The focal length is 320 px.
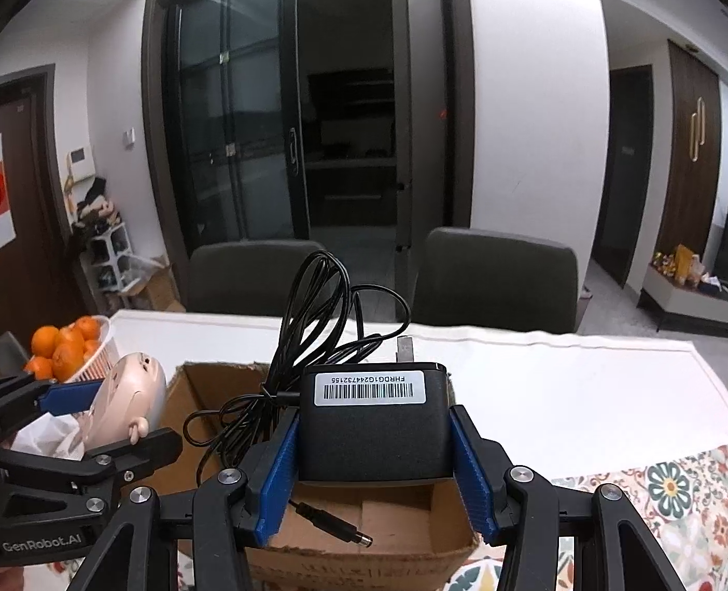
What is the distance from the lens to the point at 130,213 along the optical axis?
57.50 inches

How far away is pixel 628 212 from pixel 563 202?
1.875 m

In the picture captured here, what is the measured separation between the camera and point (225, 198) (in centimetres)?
149.3

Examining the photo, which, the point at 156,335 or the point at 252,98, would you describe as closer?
the point at 156,335

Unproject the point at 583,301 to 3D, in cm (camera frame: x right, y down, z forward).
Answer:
(125.5, -0.2, 152.8)

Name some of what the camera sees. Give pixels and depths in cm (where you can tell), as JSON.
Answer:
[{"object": "bundled black cable", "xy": [317, 327]}, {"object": "toy", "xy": [130, 399], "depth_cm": 11.4}, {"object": "black power adapter", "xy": [373, 424], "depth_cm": 9.4}, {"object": "box", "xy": [371, 553]}, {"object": "patterned cloth", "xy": [689, 514]}]

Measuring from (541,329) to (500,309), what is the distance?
0.356 feet

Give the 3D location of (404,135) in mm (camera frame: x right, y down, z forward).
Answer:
(180, -744, 1343)

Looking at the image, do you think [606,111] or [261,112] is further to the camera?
[261,112]

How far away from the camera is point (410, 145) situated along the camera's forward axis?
135.9 cm

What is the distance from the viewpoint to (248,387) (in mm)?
249

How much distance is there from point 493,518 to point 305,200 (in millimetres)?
1493

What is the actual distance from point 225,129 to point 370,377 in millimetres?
1624

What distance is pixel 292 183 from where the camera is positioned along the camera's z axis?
138.6 cm

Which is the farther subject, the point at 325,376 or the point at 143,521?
the point at 325,376

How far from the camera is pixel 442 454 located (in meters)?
0.088

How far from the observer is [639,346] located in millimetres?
448

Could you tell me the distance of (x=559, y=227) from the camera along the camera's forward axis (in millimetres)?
1173
